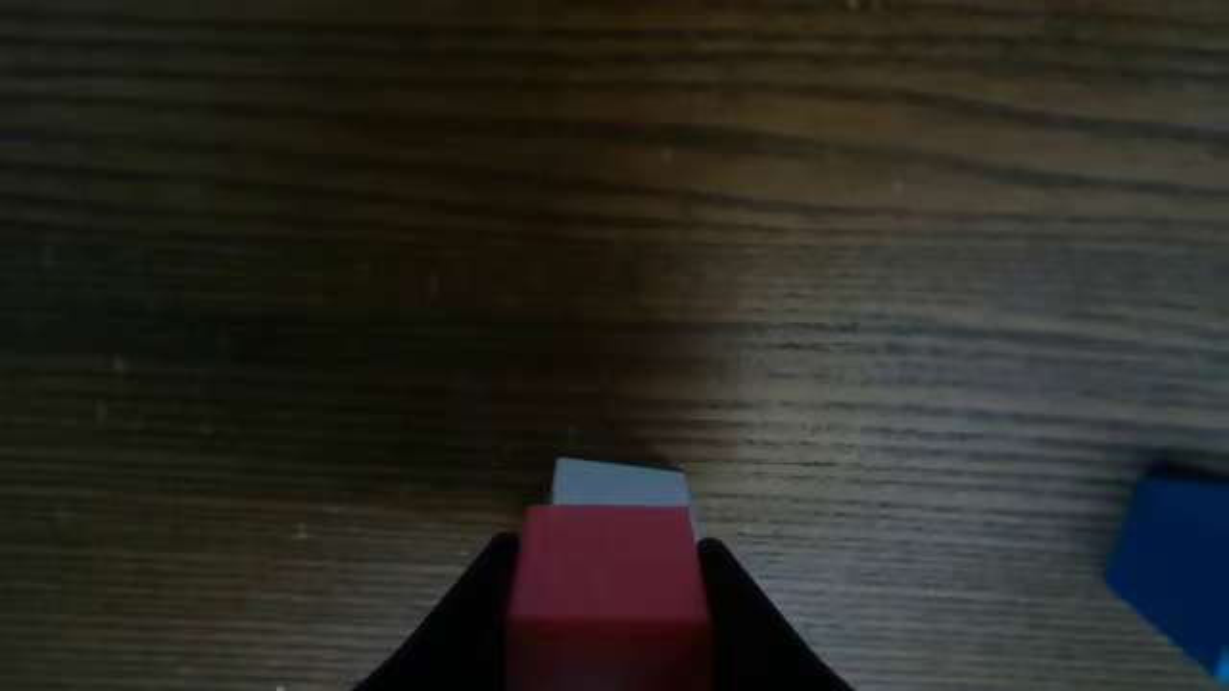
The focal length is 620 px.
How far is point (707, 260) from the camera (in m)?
0.116
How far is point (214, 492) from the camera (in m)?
0.130
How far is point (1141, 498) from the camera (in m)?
0.125
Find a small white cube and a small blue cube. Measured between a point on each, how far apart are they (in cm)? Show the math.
Small white cube: at (619, 486), depth ≈ 12.1 cm
Small blue cube: at (1174, 565), depth ≈ 11.7 cm
Difference in the image plane ≈ 10.6 cm
Depth difference = 12.1 - 11.7 = 0.4 cm
Total distance = √(difference in the image plane² + depth difference²) = √(10.6² + 0.4²) = 10.6 cm
